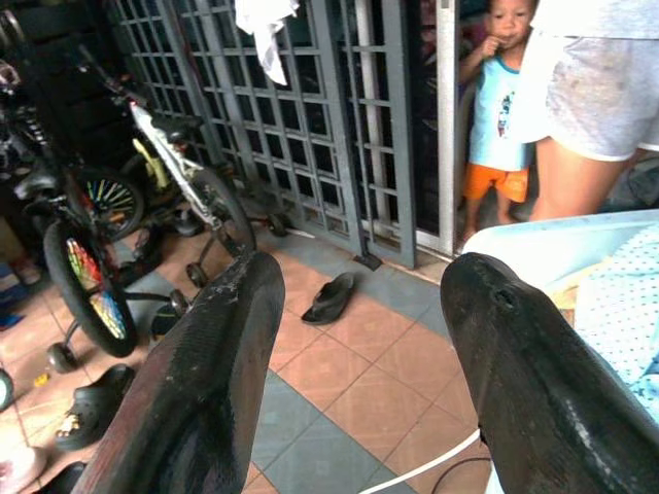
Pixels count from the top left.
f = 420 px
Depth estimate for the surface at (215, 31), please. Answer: 1350 mm
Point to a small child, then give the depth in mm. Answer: (500, 102), 1125 mm
